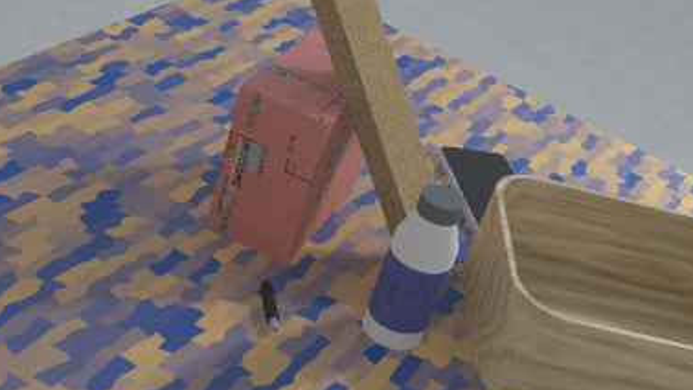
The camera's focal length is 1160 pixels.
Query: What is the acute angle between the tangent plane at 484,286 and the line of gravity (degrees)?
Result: 0°
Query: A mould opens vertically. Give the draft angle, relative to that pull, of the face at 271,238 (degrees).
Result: 0°
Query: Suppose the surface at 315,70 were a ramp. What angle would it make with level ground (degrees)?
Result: 0°
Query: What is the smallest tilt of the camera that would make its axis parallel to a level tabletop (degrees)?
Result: 31°
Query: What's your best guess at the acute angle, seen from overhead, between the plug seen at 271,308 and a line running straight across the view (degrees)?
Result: 79°
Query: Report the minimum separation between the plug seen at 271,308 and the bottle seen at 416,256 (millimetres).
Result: 64 mm
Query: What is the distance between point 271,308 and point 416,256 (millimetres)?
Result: 108 mm
